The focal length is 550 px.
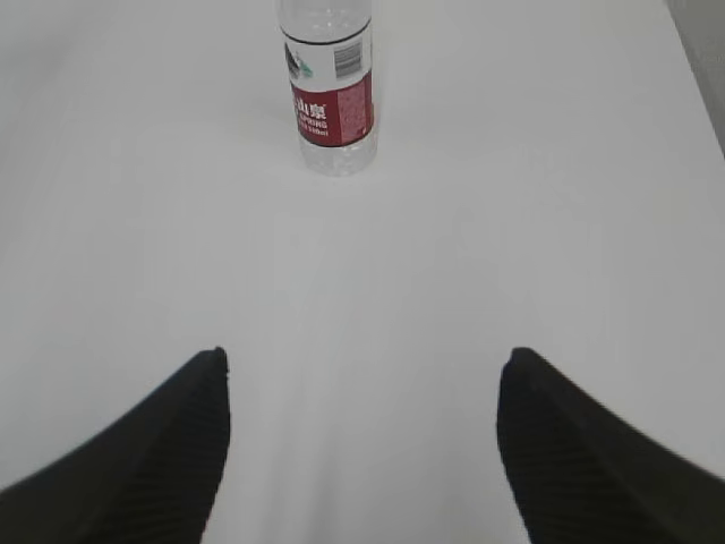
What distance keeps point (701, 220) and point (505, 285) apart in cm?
16.0

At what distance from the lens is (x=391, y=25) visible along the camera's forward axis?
0.567m

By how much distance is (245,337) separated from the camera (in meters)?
0.369

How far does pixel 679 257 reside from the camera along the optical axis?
39.7cm

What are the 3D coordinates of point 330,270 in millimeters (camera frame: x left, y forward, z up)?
(25, 399, -13)

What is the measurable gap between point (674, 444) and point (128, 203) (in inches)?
16.15

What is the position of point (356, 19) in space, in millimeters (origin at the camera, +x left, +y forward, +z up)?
(6, 355, 147)

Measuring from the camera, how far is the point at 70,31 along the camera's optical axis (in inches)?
22.38

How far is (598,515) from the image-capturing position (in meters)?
0.077

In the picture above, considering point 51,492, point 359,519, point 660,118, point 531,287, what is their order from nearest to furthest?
1. point 51,492
2. point 359,519
3. point 531,287
4. point 660,118

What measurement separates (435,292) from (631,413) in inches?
5.45

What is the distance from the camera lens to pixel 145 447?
8.0 centimetres

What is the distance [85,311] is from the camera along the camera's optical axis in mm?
383

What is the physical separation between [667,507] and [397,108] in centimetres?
46.0

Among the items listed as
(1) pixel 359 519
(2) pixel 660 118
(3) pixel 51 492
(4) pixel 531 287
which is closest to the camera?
(3) pixel 51 492

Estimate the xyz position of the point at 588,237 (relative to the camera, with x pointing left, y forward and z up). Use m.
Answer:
(-0.164, 0.409, 0.010)

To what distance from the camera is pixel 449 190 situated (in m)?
0.440

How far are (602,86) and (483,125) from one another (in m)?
0.120

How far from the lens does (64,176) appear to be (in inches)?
17.94

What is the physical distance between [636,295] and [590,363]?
65mm

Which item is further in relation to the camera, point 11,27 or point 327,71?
point 11,27

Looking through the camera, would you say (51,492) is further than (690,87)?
No

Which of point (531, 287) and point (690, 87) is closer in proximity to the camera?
point (531, 287)
